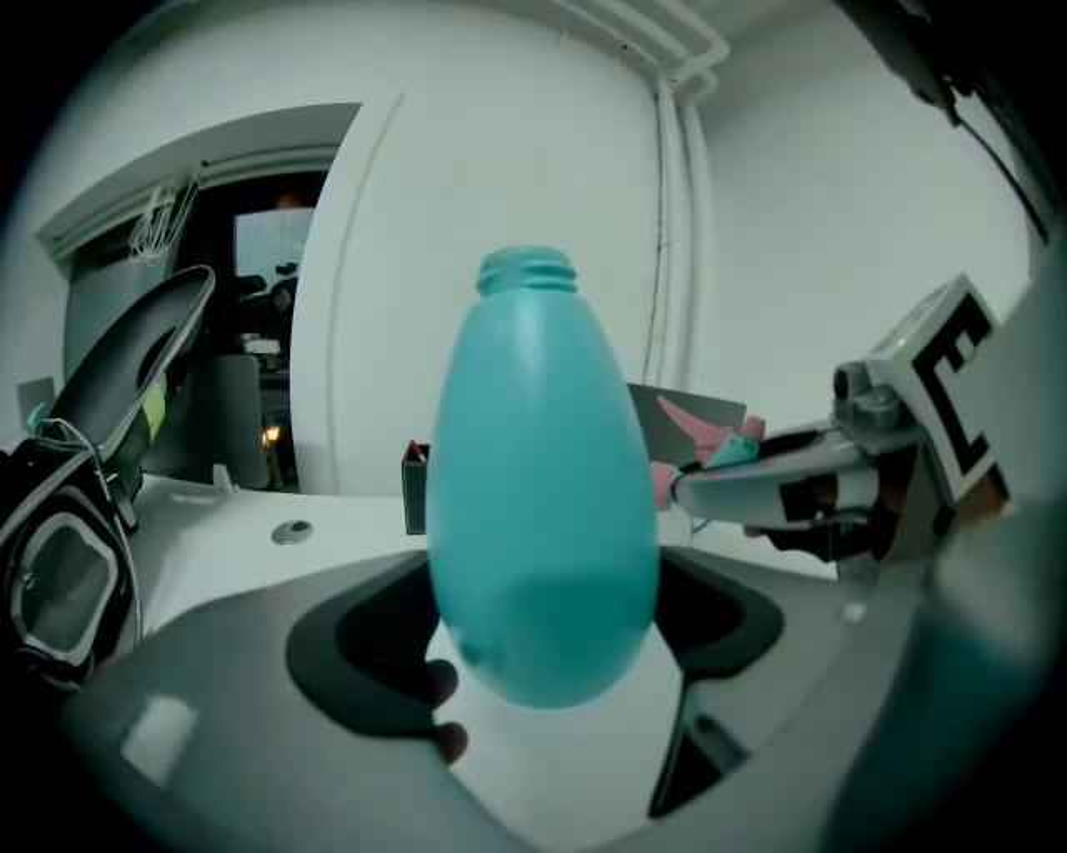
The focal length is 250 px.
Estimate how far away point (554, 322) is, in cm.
7.1
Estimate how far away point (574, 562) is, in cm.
6.3
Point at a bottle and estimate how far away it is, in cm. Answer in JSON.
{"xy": [542, 502], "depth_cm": 6.5}
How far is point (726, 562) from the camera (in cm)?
6.7
